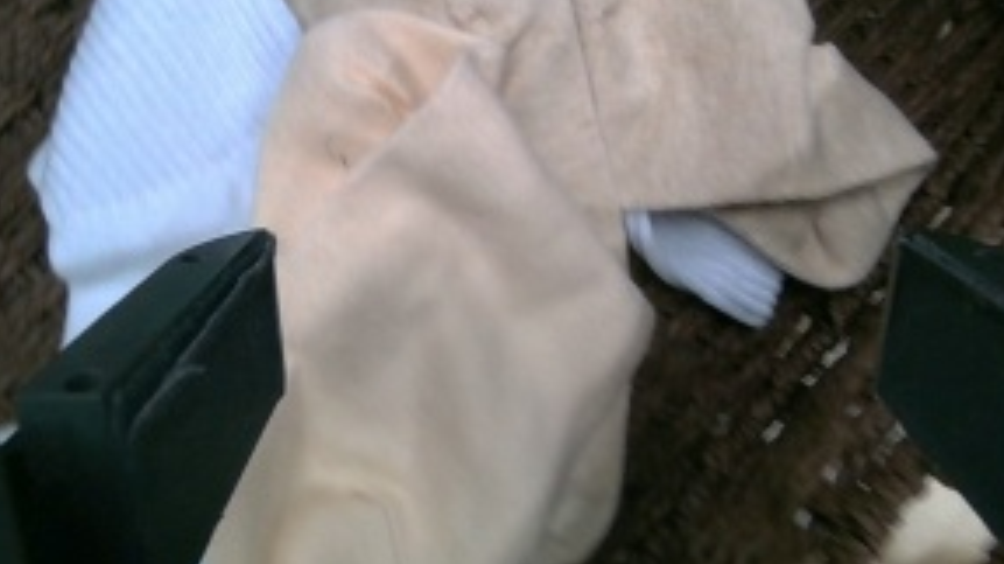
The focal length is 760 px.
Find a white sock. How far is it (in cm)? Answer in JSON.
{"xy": [701, 257], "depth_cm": 19.8}
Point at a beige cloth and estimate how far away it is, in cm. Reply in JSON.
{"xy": [561, 75], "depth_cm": 18.2}
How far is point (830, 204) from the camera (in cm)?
19.7
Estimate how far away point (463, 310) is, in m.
0.16
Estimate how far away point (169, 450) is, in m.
0.07
